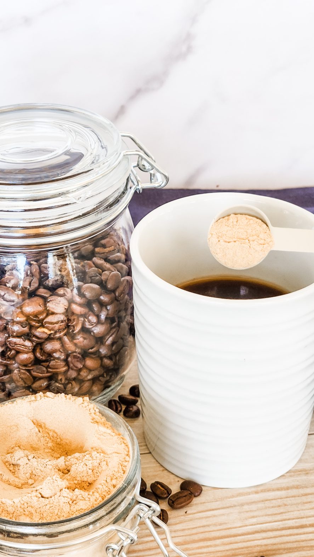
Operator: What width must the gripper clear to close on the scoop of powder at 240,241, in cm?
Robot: It measures about 3.0 cm.
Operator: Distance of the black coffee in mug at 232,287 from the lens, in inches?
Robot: Looks like 17.5 in.
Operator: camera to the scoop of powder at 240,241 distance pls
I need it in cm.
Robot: Looks like 40.6 cm.
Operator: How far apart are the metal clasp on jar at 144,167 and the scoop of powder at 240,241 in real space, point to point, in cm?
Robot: Roughly 7.6 cm in a straight line.
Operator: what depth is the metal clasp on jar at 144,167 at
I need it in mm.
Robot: 454 mm from the camera.
